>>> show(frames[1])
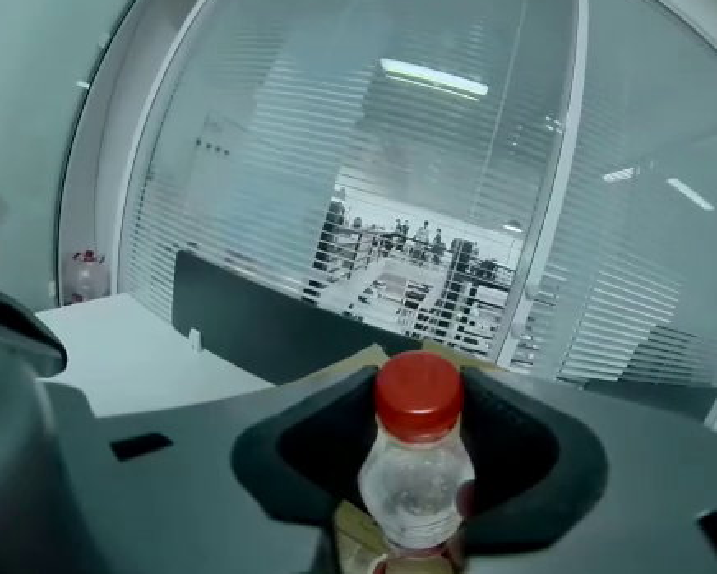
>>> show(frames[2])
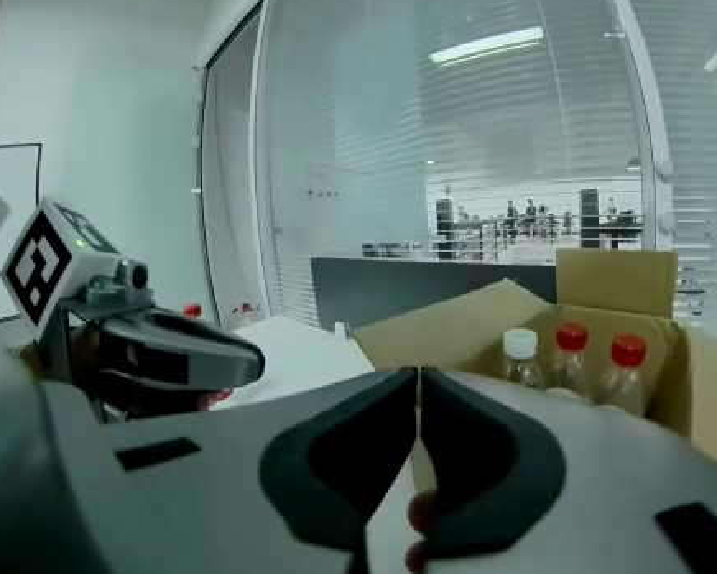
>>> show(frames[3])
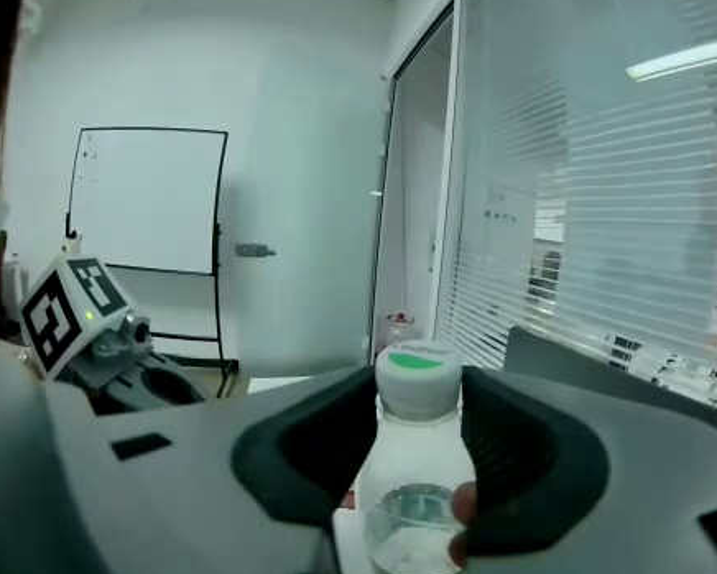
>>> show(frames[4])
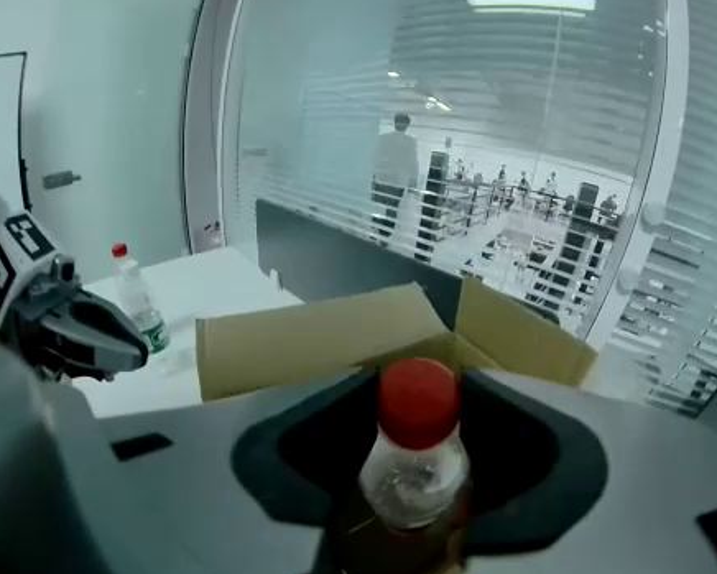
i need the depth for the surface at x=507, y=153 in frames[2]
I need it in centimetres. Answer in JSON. {"result_cm": 39.9}
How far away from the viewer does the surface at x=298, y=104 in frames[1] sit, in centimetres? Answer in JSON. {"result_cm": 54.0}
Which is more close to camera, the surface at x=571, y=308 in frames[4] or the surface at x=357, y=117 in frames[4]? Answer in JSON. {"result": "surface at x=571, y=308 in frames[4]"}
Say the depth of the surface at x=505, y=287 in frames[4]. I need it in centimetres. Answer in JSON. {"result_cm": 37.8}
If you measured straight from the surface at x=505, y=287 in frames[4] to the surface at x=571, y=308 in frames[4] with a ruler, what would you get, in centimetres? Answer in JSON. {"result_cm": 11.6}
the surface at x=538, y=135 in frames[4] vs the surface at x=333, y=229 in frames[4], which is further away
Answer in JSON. {"result": "surface at x=333, y=229 in frames[4]"}
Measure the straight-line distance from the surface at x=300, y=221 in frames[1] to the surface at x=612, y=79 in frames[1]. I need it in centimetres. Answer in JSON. {"result_cm": 92.8}
